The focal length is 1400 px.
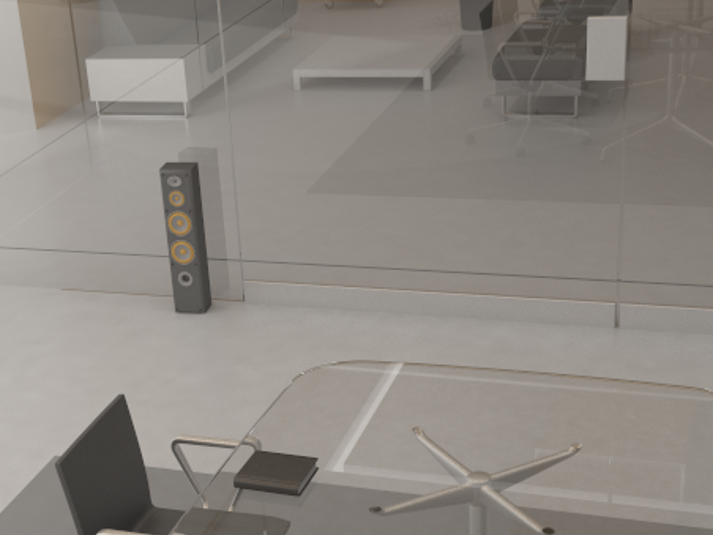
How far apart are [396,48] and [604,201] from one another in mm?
1072

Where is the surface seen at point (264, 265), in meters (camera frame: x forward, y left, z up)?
(6.58, 0.43, 0.01)

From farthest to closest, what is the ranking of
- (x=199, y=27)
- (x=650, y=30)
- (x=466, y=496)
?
(x=199, y=27) → (x=650, y=30) → (x=466, y=496)

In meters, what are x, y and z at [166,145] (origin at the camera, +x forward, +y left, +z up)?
(6.50, 0.88, 0.56)

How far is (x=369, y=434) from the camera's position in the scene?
153 inches

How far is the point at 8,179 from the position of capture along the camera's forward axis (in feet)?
22.3

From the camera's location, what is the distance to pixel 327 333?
248 inches

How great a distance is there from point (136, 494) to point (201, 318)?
254 centimetres

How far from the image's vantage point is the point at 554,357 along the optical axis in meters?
5.96

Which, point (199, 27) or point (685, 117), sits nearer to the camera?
point (685, 117)

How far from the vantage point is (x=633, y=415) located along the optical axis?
3928 mm

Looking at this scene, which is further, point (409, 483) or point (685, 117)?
point (685, 117)

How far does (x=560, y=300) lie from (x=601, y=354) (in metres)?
0.36

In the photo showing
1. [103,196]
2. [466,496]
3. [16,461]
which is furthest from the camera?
[103,196]

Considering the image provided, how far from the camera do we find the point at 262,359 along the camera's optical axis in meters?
6.08

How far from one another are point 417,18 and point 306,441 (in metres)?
2.58

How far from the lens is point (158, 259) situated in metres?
6.74

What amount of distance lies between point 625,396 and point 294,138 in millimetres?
2655

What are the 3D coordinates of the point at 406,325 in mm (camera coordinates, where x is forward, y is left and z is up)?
(6331, -218, -263)

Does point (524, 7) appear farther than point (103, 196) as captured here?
No

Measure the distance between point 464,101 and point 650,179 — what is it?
817 mm

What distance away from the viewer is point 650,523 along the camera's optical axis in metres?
3.42

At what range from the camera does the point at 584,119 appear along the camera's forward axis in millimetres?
5909
